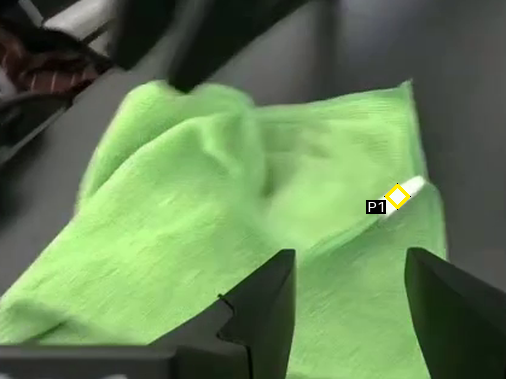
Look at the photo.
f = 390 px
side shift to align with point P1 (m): 0.034 right
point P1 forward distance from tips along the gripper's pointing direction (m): 0.093
